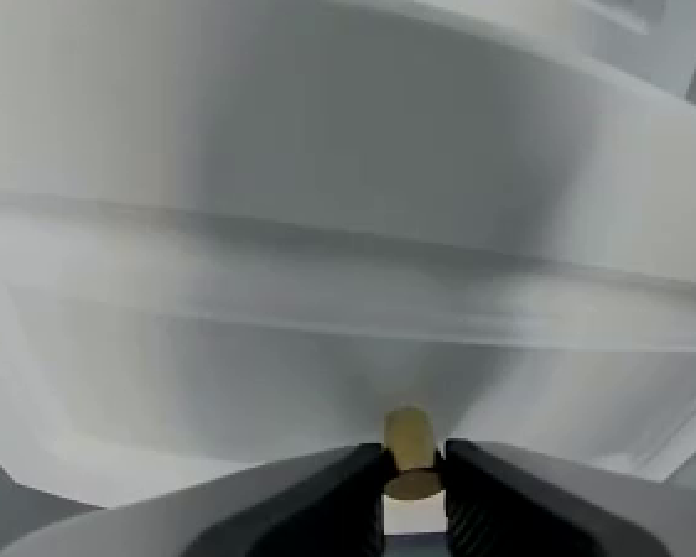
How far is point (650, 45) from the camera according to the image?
164 millimetres

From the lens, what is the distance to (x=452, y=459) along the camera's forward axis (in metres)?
0.095

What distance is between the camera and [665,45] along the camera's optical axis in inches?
6.39

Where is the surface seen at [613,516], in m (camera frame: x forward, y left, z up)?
(0.053, -0.048, -0.046)

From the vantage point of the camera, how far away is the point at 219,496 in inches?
2.98

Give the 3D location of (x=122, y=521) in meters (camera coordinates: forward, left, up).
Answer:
(0.064, 0.047, -0.048)

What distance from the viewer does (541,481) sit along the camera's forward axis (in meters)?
0.072

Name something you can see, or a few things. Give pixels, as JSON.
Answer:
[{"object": "small brass knob", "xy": [409, 449]}]

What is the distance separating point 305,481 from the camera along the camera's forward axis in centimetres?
8.4

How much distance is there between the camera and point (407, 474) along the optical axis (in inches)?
4.12

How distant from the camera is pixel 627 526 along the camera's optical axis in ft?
0.160
